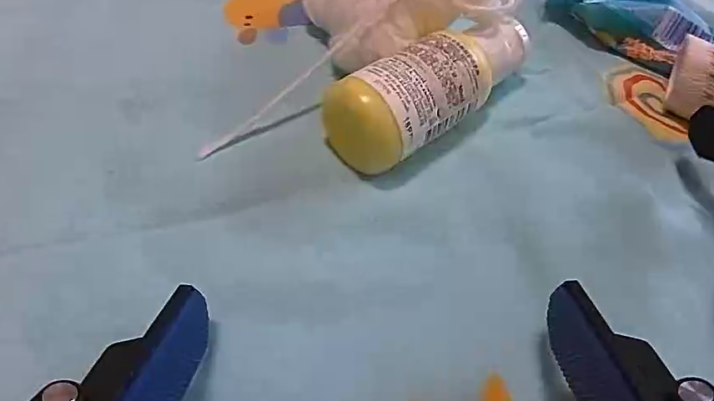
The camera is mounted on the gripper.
Seen from the camera, does reaching the yellow-capped bottle seen at (402, 102) from its right put the hand between the white tape roll seen at (707, 71) and the yellow-capped bottle seen at (402, 102)?
Answer:
yes
After rotating the image 180 degrees, would the yellow-capped bottle seen at (402, 102) be shown higher than the blue wrapper seen at (642, 22)?
Answer:
yes
Which half of the frame is the worse place to drop a tool that must not touch the white tape roll seen at (707, 71), right or left?
Answer:
right
Which horizontal direction in the camera image points from the blue wrapper seen at (642, 22) toward the yellow-capped bottle seen at (402, 102): right or left?
Answer:
left
